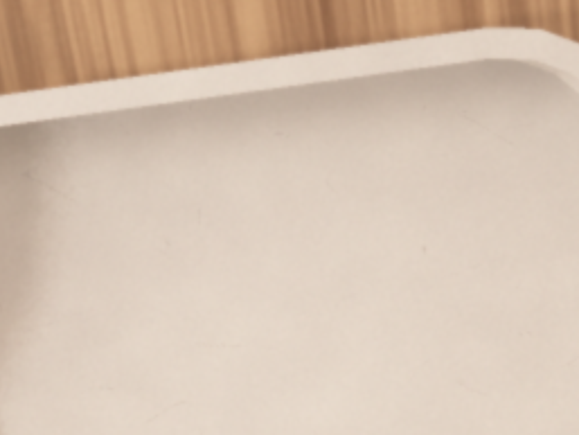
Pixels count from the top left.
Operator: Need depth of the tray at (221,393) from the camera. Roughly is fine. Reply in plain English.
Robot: Seen from the camera, the tray at (221,393) lies at a depth of 18 cm.
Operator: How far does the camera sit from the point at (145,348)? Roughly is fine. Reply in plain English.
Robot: The point at (145,348) lies at roughly 18 cm from the camera.
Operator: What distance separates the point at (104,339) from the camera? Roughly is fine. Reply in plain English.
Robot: Relative to the camera, the point at (104,339) sits at a depth of 18 cm.
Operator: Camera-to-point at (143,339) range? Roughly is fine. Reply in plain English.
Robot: The point at (143,339) sits 18 cm from the camera.
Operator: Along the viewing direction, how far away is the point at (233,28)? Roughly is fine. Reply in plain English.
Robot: The distance between the lens and the point at (233,28) is 17 cm.
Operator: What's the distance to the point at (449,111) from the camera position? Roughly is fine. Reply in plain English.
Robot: Measured from the camera, the point at (449,111) is 17 cm away.
